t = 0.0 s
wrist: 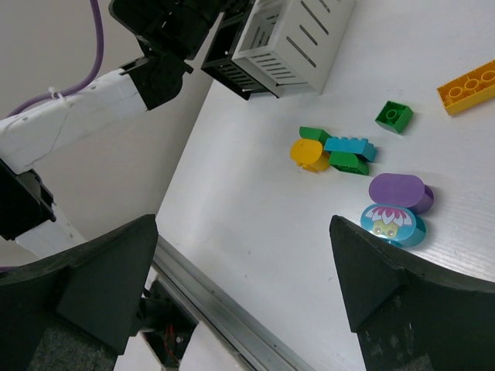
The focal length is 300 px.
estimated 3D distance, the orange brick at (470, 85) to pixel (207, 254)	50 cm
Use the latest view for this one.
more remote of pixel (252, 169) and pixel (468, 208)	pixel (252, 169)
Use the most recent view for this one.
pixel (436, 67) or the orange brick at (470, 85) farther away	pixel (436, 67)
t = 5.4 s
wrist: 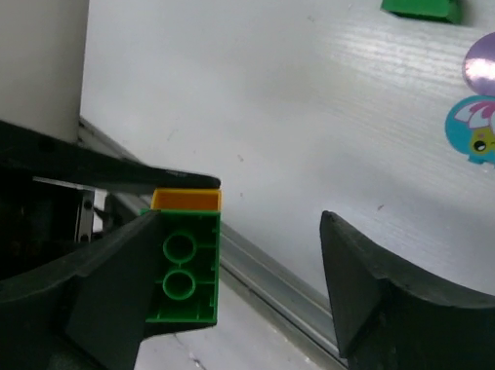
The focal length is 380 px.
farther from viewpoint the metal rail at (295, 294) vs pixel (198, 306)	the metal rail at (295, 294)
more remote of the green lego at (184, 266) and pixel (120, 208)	pixel (120, 208)
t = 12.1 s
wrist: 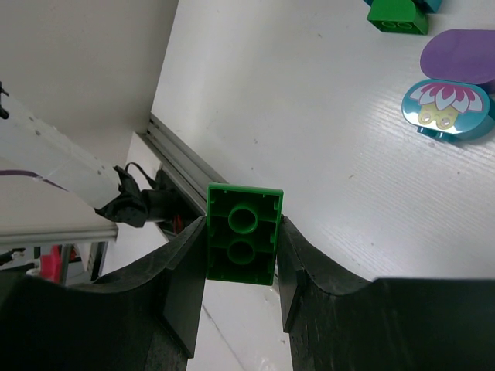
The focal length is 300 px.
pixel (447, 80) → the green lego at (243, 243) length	21 cm
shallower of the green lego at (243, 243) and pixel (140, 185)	the green lego at (243, 243)
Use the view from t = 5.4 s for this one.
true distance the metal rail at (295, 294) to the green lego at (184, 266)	27 cm
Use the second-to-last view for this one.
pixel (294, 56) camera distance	36 cm
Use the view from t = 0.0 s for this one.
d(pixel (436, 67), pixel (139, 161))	71 cm
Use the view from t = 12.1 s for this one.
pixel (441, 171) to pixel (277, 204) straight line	20 cm
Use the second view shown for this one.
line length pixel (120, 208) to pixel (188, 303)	48 cm
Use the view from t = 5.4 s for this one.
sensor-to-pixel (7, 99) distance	64 cm
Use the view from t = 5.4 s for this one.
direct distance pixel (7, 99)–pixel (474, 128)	69 cm
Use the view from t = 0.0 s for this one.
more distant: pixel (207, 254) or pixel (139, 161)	pixel (139, 161)
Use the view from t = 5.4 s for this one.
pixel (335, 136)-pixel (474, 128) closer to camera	pixel (474, 128)
